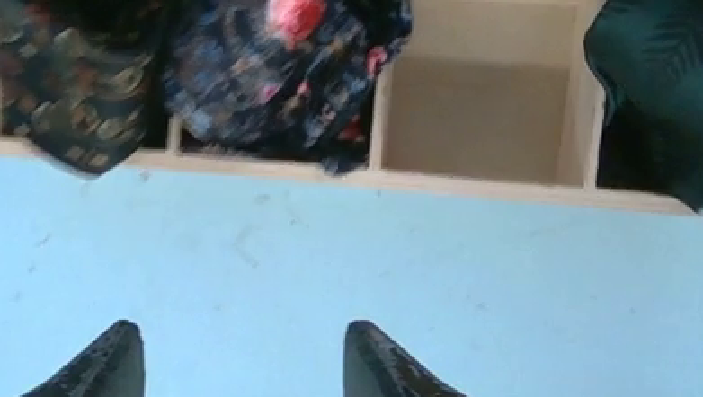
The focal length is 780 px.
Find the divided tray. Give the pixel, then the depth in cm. (410, 182), 29.2 centimeters
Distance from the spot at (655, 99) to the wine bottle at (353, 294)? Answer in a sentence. I can't see the wine bottle here.
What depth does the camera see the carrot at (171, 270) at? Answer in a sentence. I don't see any carrot in this image.
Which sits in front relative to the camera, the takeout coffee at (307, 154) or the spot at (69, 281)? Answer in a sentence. I can't spot any takeout coffee.
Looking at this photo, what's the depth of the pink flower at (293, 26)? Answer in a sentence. Looking through the camera, the pink flower at (293, 26) is about 25.1 centimeters away.
